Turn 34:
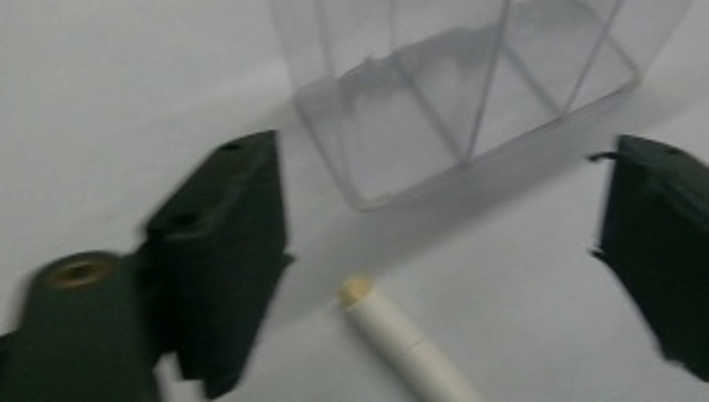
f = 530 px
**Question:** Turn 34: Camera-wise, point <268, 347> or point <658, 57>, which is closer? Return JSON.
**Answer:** {"value": "point <268, 347>"}

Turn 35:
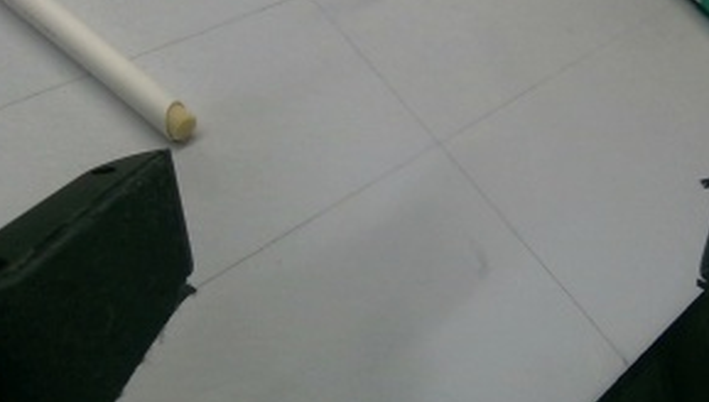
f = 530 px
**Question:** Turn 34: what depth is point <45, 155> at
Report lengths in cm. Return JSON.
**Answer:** {"value_cm": 20.1}

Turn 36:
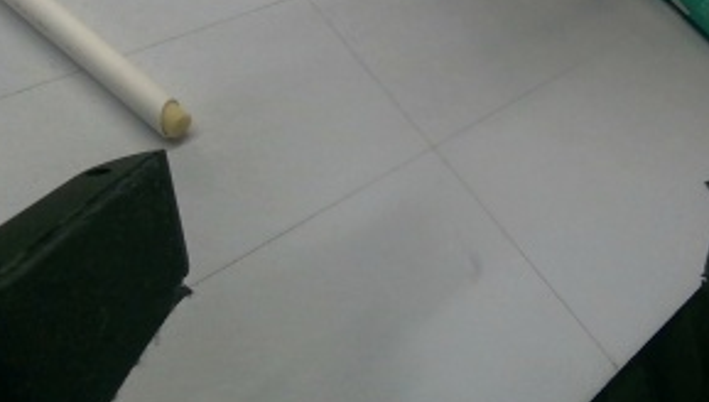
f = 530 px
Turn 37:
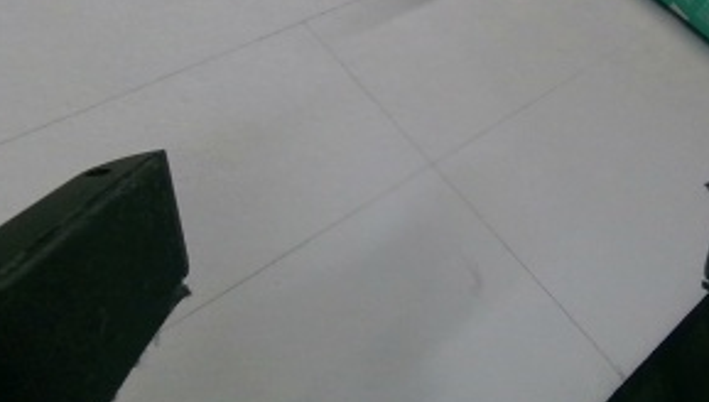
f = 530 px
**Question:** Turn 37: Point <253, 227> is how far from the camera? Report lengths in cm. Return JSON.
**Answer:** {"value_cm": 19.6}

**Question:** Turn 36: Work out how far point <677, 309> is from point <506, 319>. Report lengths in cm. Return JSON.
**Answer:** {"value_cm": 7.4}

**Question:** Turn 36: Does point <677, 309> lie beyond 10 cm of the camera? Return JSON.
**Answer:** {"value": true}

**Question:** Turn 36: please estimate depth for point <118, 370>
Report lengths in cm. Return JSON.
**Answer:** {"value_cm": 7.6}

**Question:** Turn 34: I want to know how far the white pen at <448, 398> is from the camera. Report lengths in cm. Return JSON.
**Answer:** {"value_cm": 14.9}

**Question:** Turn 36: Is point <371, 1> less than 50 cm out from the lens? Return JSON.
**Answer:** {"value": true}

